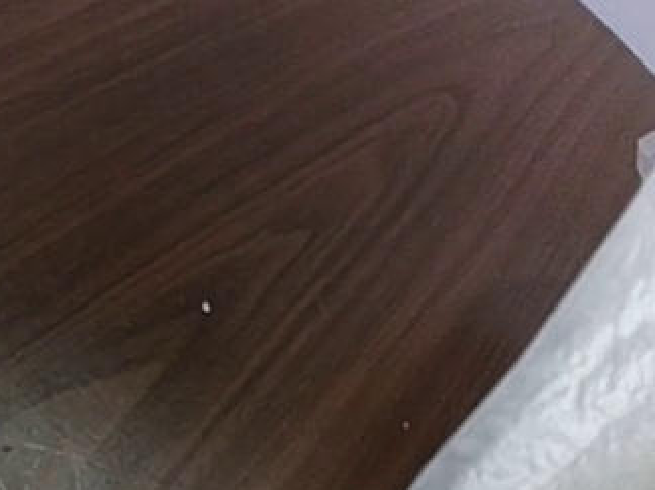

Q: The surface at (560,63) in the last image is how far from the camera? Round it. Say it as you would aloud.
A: Forty-four centimetres.
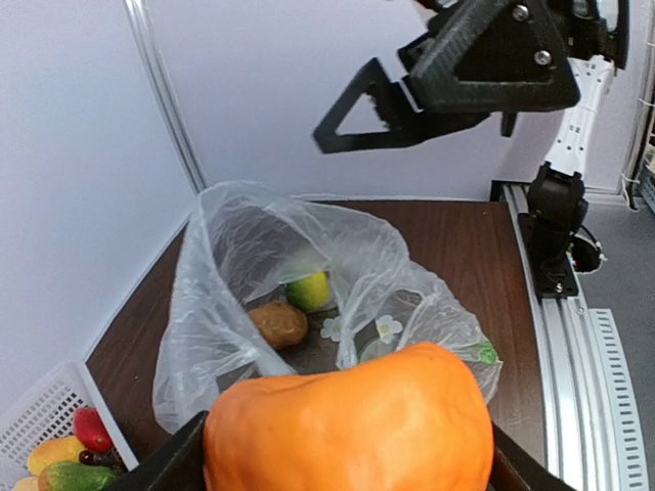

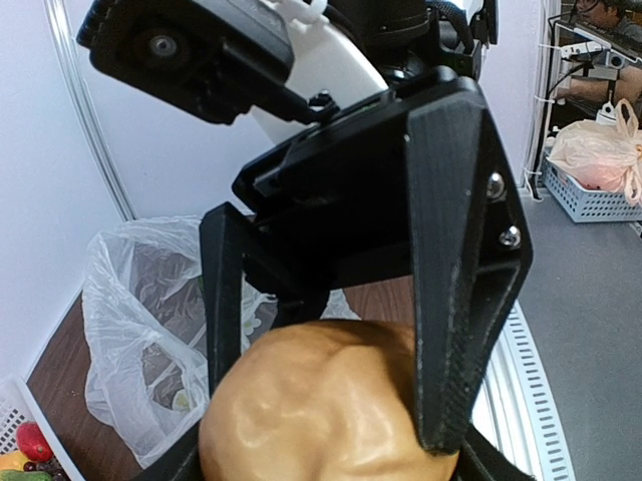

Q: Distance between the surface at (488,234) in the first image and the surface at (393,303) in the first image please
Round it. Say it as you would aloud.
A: Seven centimetres.
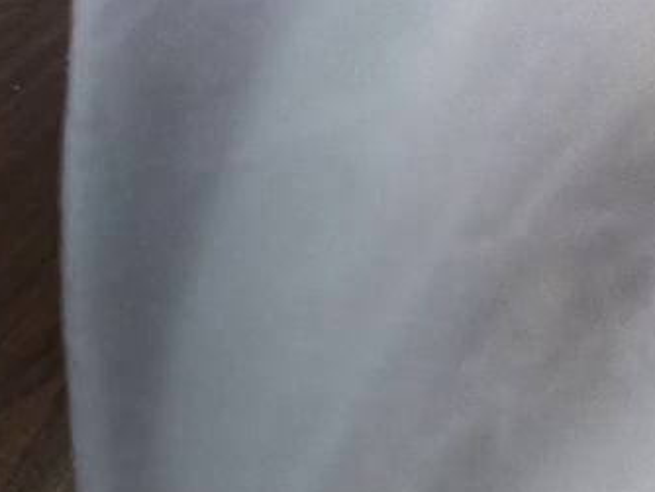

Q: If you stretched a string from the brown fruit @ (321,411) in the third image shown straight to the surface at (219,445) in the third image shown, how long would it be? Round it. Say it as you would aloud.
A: Two centimetres.
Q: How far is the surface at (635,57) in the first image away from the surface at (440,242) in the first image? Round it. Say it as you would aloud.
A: Thirty-four centimetres.
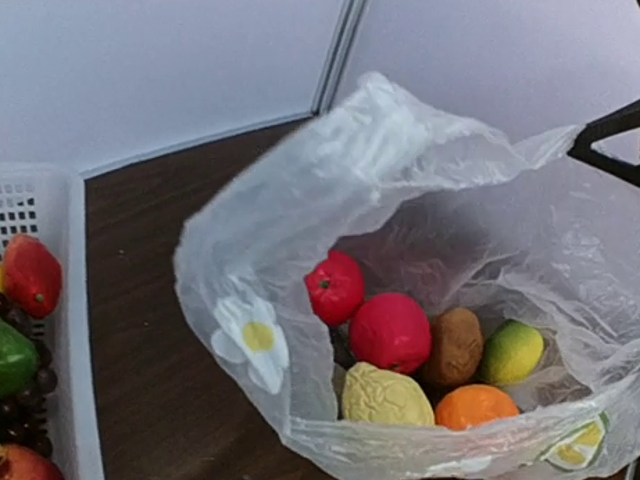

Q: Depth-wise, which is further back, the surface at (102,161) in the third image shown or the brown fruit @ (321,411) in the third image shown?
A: The surface at (102,161) in the third image shown.
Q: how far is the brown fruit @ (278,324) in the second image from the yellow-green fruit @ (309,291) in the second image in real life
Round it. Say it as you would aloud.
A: Six centimetres.
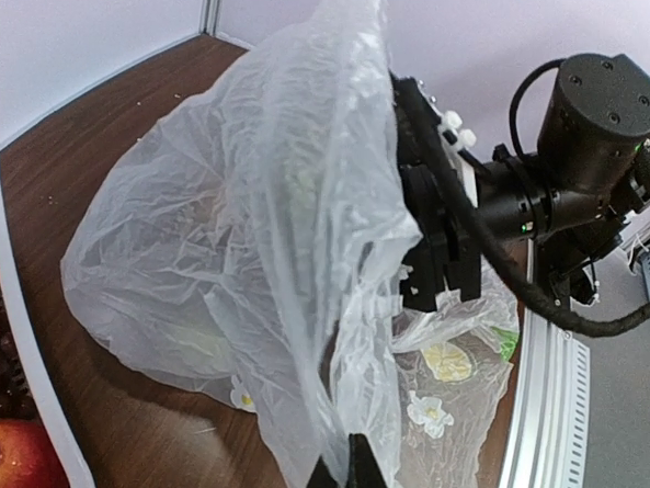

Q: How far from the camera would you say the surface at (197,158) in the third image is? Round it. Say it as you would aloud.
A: Seventy-one centimetres.
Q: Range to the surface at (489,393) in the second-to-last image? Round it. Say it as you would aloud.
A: Thirty-six centimetres.
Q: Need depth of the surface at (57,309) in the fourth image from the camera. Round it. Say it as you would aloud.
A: Twenty-five centimetres.
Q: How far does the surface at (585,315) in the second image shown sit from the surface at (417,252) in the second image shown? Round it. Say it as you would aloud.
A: Twenty-eight centimetres.
